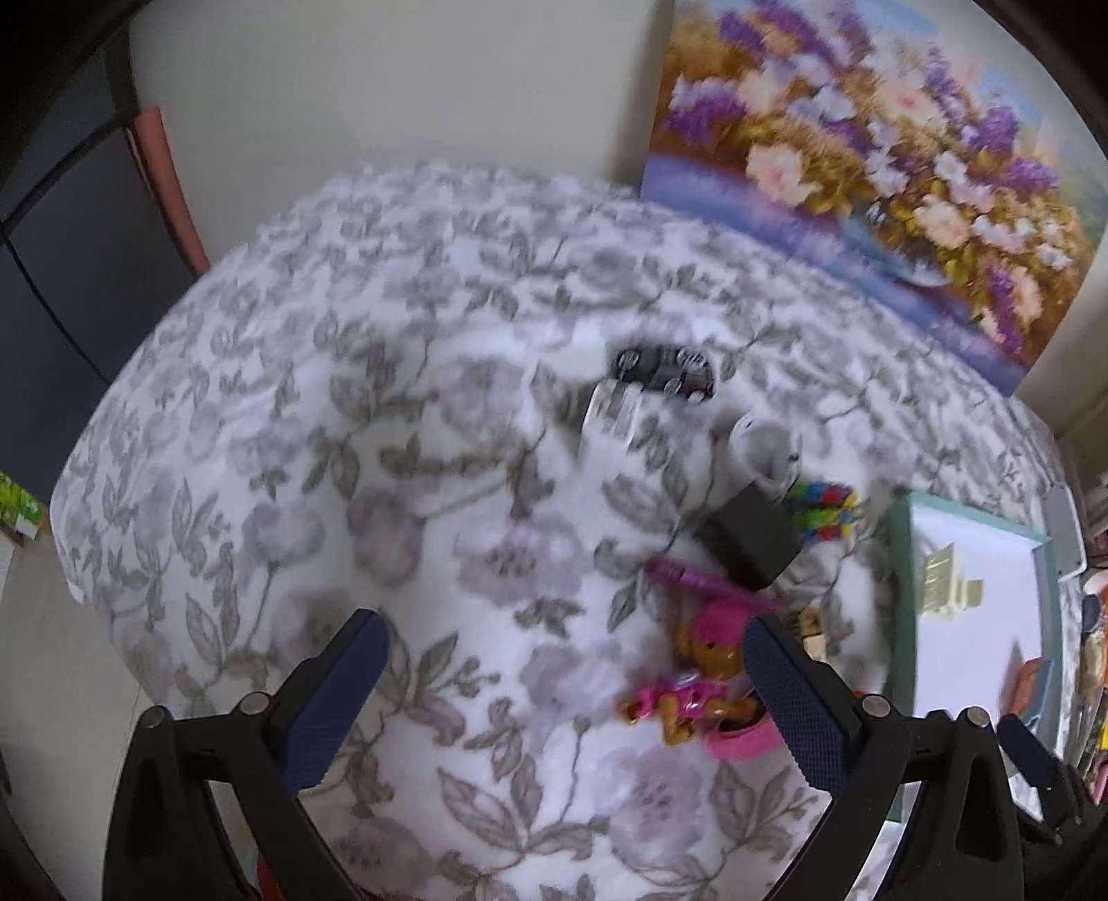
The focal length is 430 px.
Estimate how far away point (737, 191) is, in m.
0.362
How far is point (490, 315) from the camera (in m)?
0.314
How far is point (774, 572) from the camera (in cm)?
20.8
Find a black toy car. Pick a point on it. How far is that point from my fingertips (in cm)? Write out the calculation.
Where the fingertips would meet: pixel (560, 598), depth ≈ 13.1 cm
Black toy car: pixel (675, 370), depth ≈ 26.9 cm
Forward = object depth − fingertip depth = 26.9 − 13.1 = 13.8 cm
Right of the fingertips ≈ 7.6 cm
Down from the fingertips ≈ -11.3 cm
Total distance = √(forward² + right² + down²) = √(13.8² + 7.6² + (-11.3)²) = 19.4 cm
